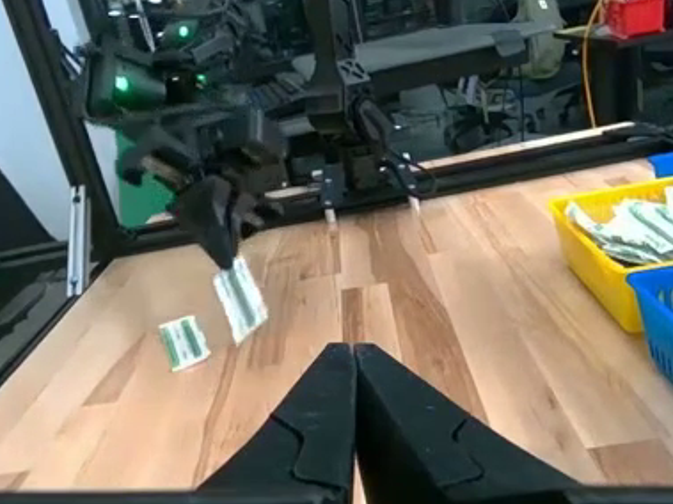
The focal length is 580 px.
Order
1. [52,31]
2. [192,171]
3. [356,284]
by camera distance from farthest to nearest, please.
[52,31]
[356,284]
[192,171]

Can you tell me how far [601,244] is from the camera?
0.426 m

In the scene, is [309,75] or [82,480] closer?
[82,480]

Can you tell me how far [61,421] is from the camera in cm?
42.7

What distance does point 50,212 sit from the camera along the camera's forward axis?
10.858 feet

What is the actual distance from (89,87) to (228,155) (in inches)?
5.22

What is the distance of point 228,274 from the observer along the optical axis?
0.493 m

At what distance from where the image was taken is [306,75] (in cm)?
72.6

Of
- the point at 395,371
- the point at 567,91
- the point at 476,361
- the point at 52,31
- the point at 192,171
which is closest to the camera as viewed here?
the point at 395,371

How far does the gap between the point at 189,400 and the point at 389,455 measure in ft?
1.241

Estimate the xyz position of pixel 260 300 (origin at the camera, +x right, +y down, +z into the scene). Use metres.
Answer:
(-0.069, 0.044, 0.513)

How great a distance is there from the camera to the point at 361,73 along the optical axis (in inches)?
27.57

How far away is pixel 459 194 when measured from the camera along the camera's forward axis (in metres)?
0.740

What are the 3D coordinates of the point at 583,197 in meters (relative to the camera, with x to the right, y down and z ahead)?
(0.208, -0.046, 0.498)

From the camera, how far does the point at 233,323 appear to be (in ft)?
1.591

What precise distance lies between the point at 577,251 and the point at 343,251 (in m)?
0.260

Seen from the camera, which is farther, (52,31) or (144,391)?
(52,31)

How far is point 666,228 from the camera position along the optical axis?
424 millimetres

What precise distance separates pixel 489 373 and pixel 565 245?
0.160 meters

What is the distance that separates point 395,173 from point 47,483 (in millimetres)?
543

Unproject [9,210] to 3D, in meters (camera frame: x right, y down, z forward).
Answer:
(-1.863, -0.239, 3.160)

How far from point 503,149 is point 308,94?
1.071ft

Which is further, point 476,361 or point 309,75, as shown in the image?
point 309,75
